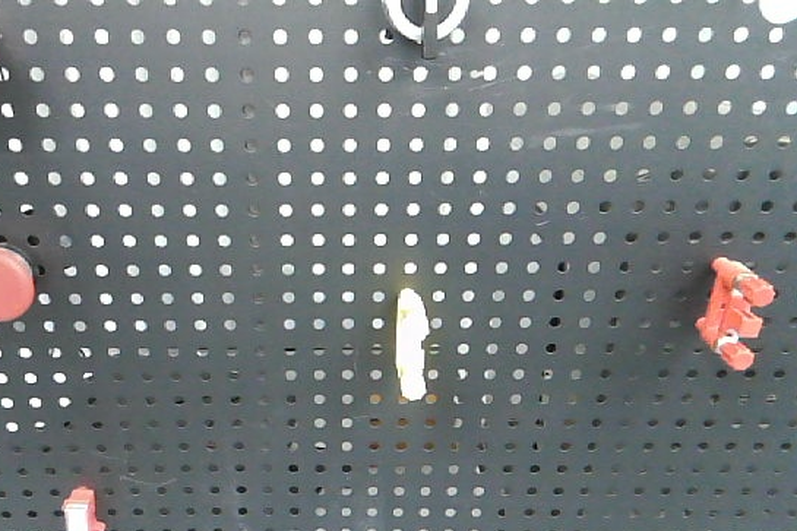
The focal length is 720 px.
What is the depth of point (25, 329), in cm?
38.6
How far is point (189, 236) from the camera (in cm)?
36.1
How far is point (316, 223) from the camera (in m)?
0.361
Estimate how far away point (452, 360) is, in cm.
39.4
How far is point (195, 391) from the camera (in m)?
0.403
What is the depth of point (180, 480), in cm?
43.0
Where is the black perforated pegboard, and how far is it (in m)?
(221, 212), 0.357 m
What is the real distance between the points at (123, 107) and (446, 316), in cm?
19.1
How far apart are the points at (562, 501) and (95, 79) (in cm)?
34.5
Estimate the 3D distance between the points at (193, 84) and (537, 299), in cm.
20.3
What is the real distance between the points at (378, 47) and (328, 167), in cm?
5.8
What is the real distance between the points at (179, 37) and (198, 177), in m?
0.062
